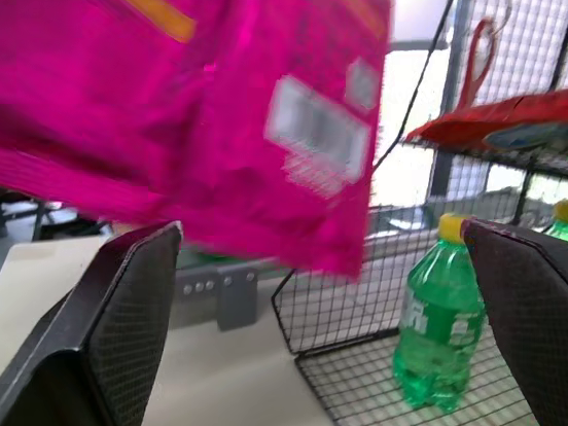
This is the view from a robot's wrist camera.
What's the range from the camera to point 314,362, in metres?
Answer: About 0.366m.
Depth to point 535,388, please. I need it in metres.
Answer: About 0.074m.
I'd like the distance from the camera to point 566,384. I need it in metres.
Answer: About 0.066m.
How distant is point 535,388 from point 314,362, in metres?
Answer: About 0.311m.
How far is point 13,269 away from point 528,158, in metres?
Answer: About 0.562m.
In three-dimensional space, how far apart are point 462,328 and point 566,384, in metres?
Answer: About 0.257m.
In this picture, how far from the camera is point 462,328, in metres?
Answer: About 0.302m.
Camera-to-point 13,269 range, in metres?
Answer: About 0.502m.
